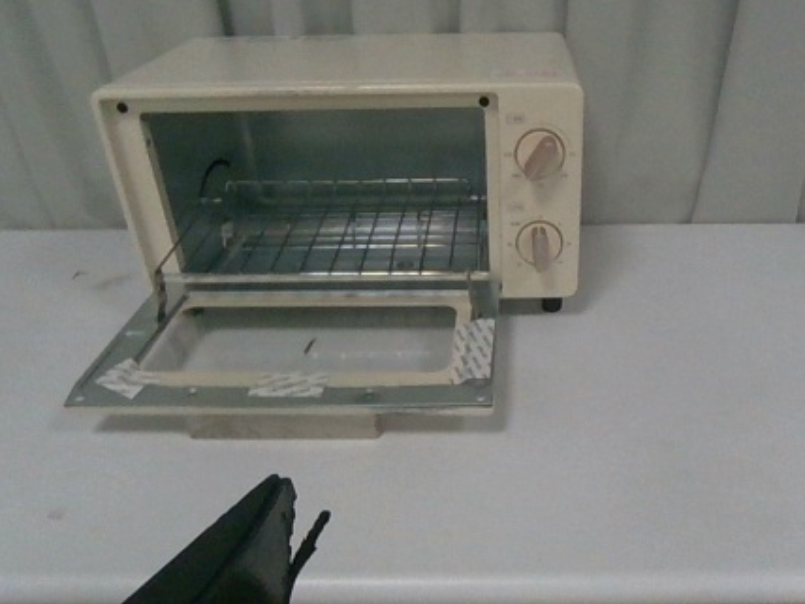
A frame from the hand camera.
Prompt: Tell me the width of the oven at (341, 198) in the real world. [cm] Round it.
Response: 35cm.

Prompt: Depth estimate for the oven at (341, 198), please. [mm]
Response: 743mm.

